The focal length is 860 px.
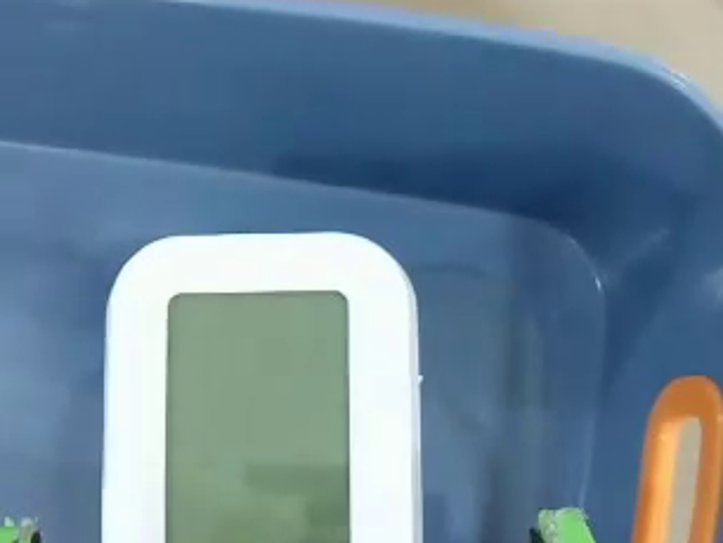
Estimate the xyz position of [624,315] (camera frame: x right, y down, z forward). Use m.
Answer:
(0.074, 0.012, 0.233)

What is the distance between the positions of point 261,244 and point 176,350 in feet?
0.102

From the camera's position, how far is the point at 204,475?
18.2cm

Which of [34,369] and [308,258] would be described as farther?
[34,369]

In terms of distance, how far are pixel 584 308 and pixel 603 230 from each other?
25mm

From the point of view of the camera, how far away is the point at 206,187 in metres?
0.251

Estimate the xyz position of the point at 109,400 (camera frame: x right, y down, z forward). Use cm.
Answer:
(-5.6, 2.9, 18.5)

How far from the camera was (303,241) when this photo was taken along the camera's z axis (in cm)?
19.7

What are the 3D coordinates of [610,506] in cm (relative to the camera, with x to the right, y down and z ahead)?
(6.6, 6.1, 21.3)

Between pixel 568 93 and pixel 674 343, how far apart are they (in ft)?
0.210

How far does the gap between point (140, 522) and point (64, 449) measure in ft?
0.218

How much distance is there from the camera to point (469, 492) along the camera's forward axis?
0.235 m

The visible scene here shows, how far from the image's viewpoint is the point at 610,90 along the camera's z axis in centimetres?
17.9

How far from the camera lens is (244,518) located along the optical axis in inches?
7.09

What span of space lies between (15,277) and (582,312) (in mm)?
169

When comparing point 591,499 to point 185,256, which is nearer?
point 185,256

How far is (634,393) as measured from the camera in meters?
0.215

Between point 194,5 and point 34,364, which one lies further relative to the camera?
point 34,364

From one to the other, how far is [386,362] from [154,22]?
0.091 meters

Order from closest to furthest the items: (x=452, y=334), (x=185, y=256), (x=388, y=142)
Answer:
(x=185, y=256) → (x=388, y=142) → (x=452, y=334)

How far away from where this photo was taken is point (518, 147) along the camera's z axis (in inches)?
8.37

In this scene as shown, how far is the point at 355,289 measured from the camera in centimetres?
19.4

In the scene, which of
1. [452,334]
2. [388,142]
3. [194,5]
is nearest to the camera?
[194,5]
